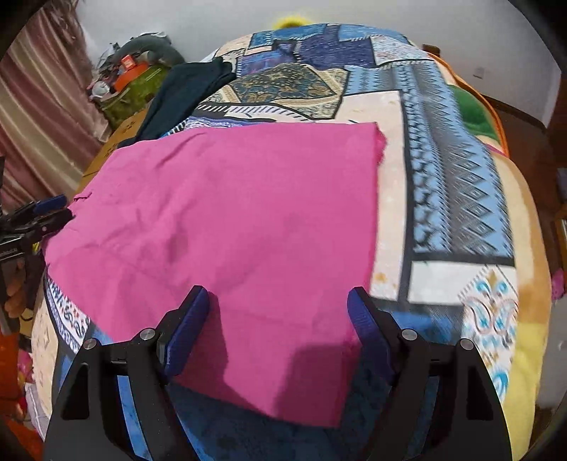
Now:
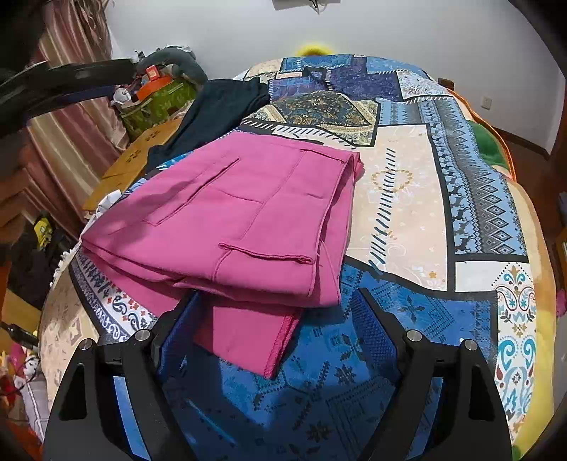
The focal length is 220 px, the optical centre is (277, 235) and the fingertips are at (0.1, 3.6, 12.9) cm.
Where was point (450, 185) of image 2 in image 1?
[416, 161]
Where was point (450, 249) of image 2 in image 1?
[407, 245]
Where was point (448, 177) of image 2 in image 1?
[415, 150]
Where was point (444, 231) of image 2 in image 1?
[403, 222]
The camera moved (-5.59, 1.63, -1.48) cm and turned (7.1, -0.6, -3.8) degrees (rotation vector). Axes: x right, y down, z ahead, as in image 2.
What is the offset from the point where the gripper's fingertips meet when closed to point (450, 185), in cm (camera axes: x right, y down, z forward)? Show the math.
Same point in image 1: (416, 161)
Lens distortion: too large to triangulate
Depth by eye ~ 16.9 cm
Right of the camera ~ 17.9 cm
Down from the camera ~ -5.1 cm
Offset = (right, down, depth) - fingertips = (17.9, -5.1, 16.9) - (0.1, 3.6, 12.9) = (17.8, -8.7, 4.0) cm
Would closing now pinch that exact spot? no
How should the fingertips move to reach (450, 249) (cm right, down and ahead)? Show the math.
Same point in image 1: (407, 245)
Lens distortion: too large to triangulate
Depth by eye ~ 13.9 cm
Right of the camera ~ 14.3 cm
Down from the camera ~ 1.2 cm
Offset = (right, down, depth) - fingertips = (14.3, 1.2, 13.9) - (0.1, 3.6, 12.9) = (14.2, -2.4, 1.0) cm
Would closing now pinch that exact spot? no
